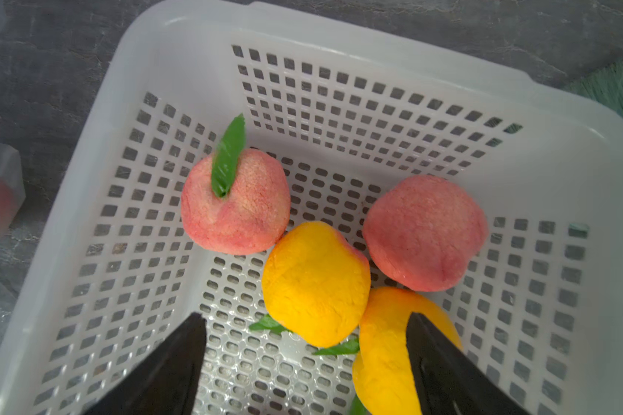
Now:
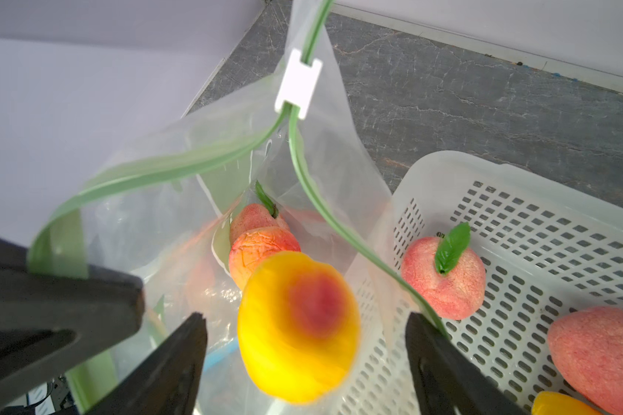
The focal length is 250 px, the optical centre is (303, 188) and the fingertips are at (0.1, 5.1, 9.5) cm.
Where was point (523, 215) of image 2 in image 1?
[307, 86]
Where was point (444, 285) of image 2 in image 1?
[224, 211]
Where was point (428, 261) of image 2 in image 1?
[203, 187]
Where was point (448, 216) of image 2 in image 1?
[250, 120]
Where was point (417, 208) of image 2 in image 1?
[182, 113]
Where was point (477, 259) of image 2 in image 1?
[266, 161]
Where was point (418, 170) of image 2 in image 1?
[139, 41]
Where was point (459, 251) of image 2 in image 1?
[237, 158]
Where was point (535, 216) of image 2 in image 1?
[316, 82]
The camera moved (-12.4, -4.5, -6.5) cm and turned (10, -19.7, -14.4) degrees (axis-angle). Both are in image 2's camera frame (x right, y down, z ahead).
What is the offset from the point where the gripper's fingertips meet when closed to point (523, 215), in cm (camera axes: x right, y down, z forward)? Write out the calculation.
Same point in image 1: (307, 86)
Lens distortion: small
Without the rotation = (307, 86) rotated by (-10, 19.7, 14.4) degrees = (415, 143)
Shift in x = 415 - 523 = -108 px
Pixels from centre = 415 - 303 = 112 px
Depth = (focal length * move right - pixels from centre * move ahead) / shift = (250 * (-12.4) - 112 * (-6.5)) / (-108) = (-3100 - (-728)) / (-108) = -2372 / (-108) = 22.0 cm
Right of the camera = (x - centre x) * depth / focal length = (523 - 303) * 22.0 / 250 = 19.4 cm
Down from the camera = (y - centre y) * depth / focal length = (215 - 188) * 22.0 / 250 = 2.4 cm
From the fingertips = (right, down, depth) - fingertips = (19.4, 2.4, 22.0) - (0.1, 5.1, 9.5) = (19.3, -2.7, 12.5) cm
Between the fingers? no
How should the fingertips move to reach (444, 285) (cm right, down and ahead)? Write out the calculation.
Same point in image 1: (224, 211)
Lens distortion: small
Without the rotation = (224, 211) rotated by (-10, 19.7, 14.4) degrees = (302, 244)
Shift in x = 302 - 444 = -142 px
Pixels from centre = 302 - 303 = -1 px
Depth = (focal length * move right - pixels from centre * move ahead) / shift = (250 * (-12.4) - (-1) * (-6.5)) / (-142) = (-3100 - 6.5) / (-142) = -3106.5 / (-142) = 21.9 cm
Right of the camera: about 12.4 cm
Down from the camera: about 7.9 cm
From the fingertips = (right, down, depth) - fingertips = (12.4, 7.9, 21.9) - (0.1, 5.1, 9.5) = (12.3, 2.8, 12.4) cm
Between the fingers? no
